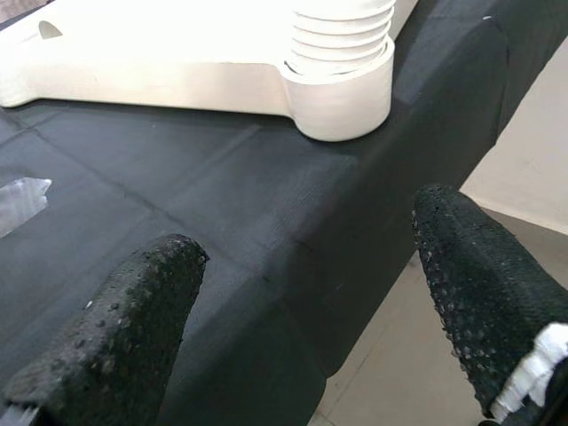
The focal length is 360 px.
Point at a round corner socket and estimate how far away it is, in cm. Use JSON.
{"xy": [340, 106], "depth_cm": 17.3}
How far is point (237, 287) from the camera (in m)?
0.15
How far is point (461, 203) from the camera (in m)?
0.08
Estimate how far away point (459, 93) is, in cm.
22.3
